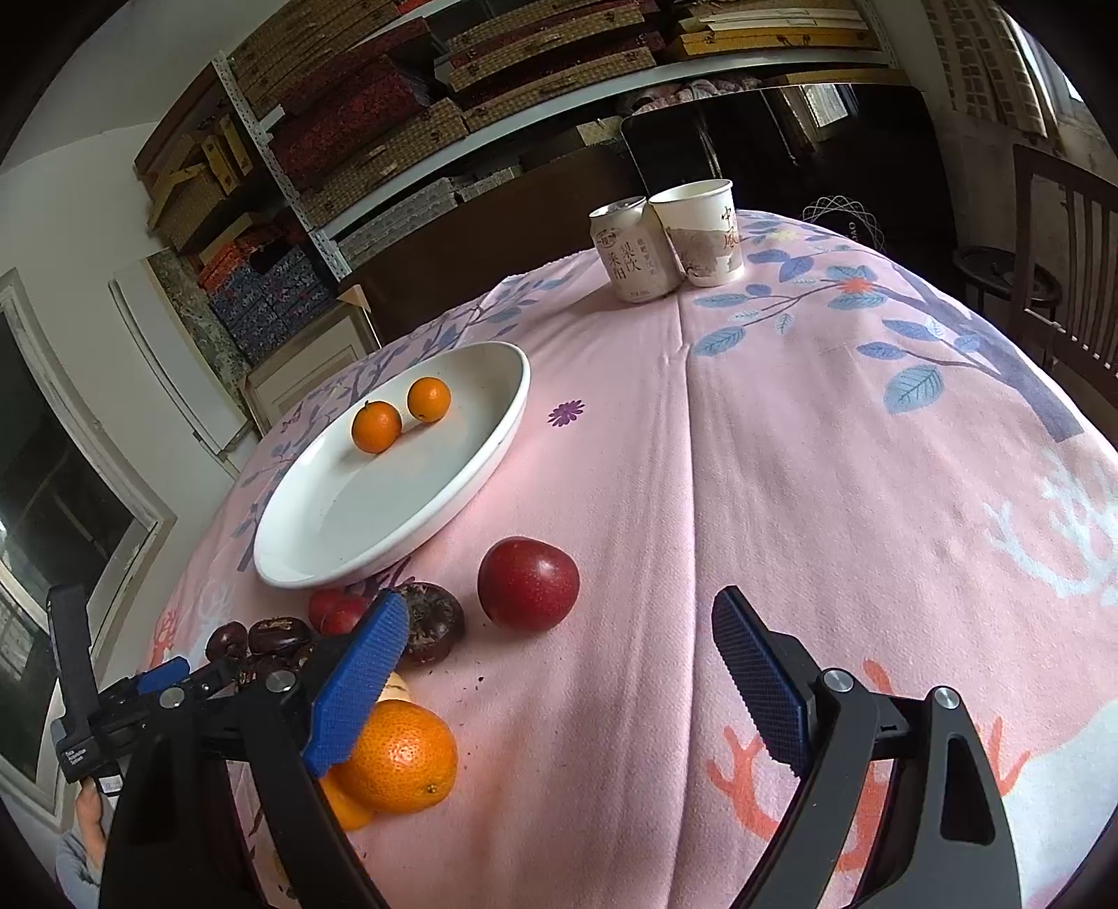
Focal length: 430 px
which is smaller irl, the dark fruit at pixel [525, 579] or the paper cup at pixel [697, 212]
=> dark fruit
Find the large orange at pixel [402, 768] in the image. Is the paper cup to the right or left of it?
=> right
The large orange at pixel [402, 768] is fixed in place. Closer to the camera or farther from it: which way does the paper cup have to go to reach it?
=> closer
